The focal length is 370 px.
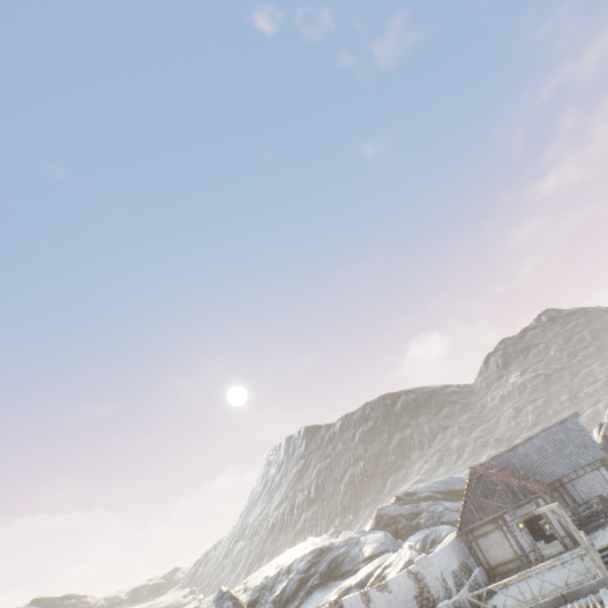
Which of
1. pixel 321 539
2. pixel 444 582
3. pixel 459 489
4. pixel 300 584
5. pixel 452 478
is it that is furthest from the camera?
pixel 452 478

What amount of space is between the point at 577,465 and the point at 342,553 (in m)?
20.9

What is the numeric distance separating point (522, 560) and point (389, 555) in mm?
11604

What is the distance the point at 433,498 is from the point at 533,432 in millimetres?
48013

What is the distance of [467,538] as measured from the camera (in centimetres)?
2163

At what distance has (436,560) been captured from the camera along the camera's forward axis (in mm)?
19150

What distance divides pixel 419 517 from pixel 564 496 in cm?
1733

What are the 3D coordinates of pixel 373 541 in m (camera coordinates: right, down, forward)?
(6.59, 22.34, 32.50)

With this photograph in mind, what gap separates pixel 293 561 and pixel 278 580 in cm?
218

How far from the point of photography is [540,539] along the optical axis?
78.0 feet

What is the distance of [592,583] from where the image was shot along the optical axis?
13.9m

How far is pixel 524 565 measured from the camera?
19594 mm

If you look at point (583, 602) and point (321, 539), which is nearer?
point (583, 602)

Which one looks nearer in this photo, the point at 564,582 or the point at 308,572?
the point at 564,582

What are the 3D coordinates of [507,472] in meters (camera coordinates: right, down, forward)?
(14.39, 12.00, 24.22)

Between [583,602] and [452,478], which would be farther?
[452,478]

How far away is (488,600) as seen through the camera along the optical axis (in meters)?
17.9

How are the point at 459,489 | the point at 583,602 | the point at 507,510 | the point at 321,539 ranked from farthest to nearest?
the point at 459,489, the point at 321,539, the point at 507,510, the point at 583,602

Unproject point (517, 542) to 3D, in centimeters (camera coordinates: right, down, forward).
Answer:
(1281, 1436, 2019)

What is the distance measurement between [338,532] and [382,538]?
20.3 feet

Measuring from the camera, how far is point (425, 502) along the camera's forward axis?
128ft

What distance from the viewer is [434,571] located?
60.0ft

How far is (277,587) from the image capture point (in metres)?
29.3
